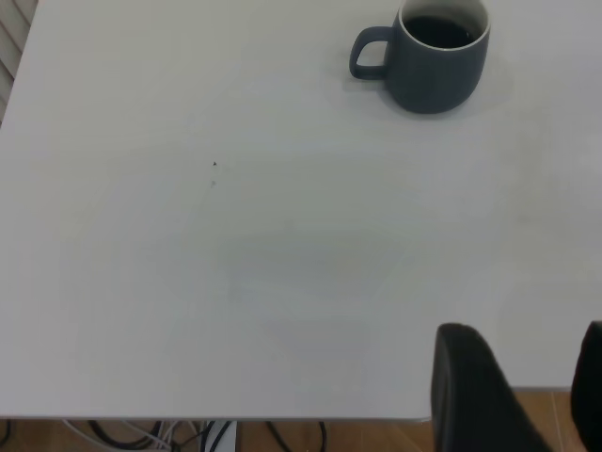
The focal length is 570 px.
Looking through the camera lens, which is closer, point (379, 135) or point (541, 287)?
point (541, 287)

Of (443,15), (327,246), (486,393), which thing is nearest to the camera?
(486,393)

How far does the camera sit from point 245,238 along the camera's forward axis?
0.515 m

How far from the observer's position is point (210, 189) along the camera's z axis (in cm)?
53.8

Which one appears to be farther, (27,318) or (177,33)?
(177,33)

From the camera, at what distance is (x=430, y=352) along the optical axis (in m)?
0.464

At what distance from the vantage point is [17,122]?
1.900 feet

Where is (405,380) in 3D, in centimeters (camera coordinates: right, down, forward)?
(7.7, 11.6, 45.5)

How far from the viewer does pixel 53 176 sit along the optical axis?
0.550 m

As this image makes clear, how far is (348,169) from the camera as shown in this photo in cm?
54.4

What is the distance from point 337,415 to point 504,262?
0.194 meters

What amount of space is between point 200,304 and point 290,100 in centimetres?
22.8

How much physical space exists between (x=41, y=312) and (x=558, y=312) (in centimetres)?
42.9

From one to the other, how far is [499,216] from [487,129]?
94 millimetres

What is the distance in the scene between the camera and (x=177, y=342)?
0.475 metres

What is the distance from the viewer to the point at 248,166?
549 mm

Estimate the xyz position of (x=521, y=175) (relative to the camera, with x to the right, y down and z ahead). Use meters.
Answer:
(0.197, -0.053, 0.535)

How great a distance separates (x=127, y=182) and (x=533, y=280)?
375 millimetres

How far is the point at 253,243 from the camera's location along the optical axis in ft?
1.682

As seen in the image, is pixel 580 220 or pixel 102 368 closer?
pixel 102 368

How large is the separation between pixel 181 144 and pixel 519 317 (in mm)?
346

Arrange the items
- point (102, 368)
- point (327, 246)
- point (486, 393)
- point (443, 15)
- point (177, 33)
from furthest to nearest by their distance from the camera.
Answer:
point (177, 33) > point (443, 15) > point (327, 246) > point (102, 368) > point (486, 393)

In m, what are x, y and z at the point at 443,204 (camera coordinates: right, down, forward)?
(0.123, -0.026, 0.524)
